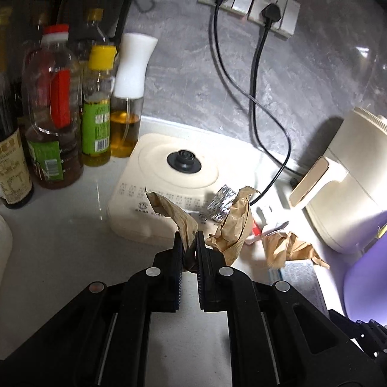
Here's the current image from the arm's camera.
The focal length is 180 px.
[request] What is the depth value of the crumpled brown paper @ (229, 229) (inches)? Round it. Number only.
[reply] 5
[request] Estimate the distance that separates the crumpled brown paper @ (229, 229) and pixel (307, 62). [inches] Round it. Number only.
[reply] 14
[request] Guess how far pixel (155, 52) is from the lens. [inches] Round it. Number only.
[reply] 10
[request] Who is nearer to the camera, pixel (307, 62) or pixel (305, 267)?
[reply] pixel (305, 267)
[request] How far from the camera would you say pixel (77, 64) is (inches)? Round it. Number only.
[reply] 6
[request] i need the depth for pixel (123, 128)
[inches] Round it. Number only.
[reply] 11
